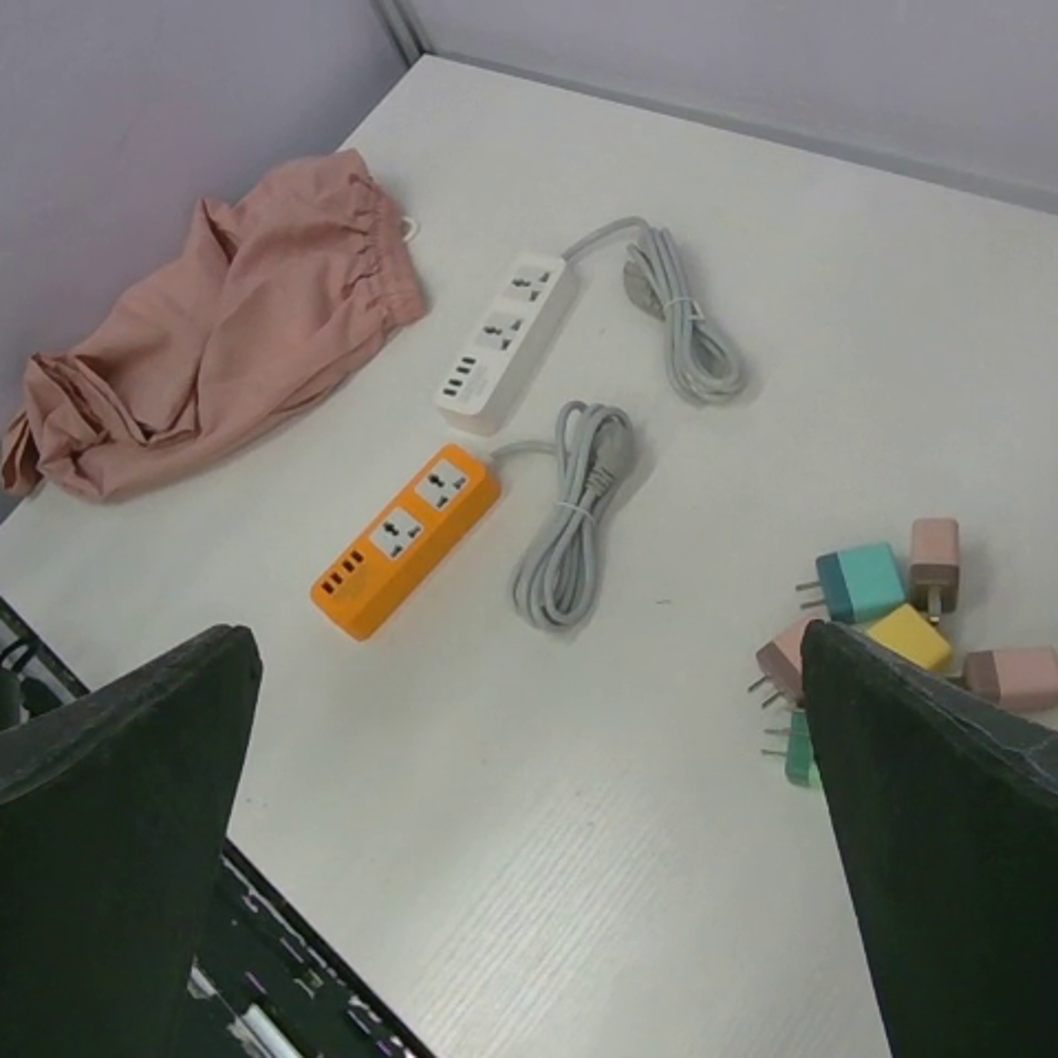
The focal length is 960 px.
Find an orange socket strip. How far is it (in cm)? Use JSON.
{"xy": [384, 563], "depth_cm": 69.5}
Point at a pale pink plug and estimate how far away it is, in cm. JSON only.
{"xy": [1015, 677], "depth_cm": 50.7}
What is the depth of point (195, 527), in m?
0.818
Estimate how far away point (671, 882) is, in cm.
55.6
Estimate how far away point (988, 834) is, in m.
0.088
